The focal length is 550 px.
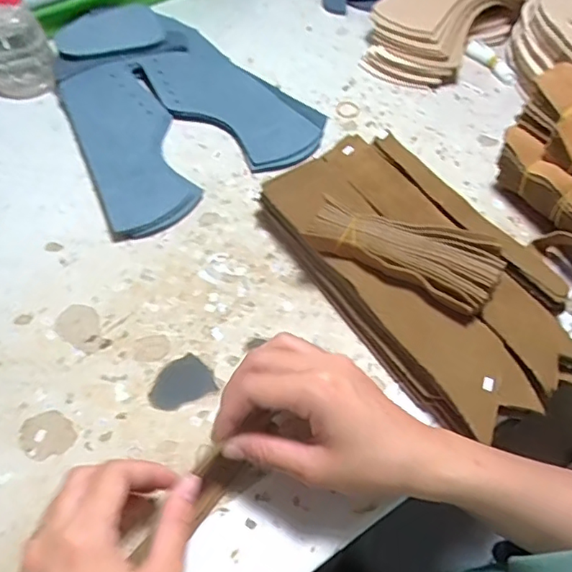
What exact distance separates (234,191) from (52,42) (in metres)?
0.234

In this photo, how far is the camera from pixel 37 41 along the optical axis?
0.504 metres

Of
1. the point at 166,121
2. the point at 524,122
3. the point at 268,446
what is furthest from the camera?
the point at 166,121

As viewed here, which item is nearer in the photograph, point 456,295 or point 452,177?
point 456,295

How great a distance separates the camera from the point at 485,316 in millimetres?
364

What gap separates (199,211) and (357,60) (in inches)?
9.48

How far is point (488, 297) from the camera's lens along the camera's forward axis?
354mm

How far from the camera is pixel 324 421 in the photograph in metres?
0.283

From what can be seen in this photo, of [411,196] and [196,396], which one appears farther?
[411,196]

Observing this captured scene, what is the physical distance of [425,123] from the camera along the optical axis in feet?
1.662

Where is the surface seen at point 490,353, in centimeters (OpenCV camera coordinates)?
(13.3, 4.4, 35.0)

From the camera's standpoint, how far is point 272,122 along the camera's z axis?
49.6 centimetres

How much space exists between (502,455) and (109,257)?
31.3 cm

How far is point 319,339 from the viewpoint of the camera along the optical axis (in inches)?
15.41

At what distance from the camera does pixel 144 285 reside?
1.364ft

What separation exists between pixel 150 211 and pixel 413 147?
0.783ft

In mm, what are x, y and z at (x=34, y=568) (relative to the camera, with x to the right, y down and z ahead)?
(-113, 126, 246)

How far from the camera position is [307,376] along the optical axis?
287 mm

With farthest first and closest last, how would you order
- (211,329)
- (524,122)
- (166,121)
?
(166,121) > (524,122) > (211,329)

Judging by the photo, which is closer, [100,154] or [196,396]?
[196,396]

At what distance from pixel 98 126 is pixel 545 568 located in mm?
471

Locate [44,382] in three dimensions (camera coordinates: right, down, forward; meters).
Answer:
(-0.162, 0.065, 0.374)

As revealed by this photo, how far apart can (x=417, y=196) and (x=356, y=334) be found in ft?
0.383
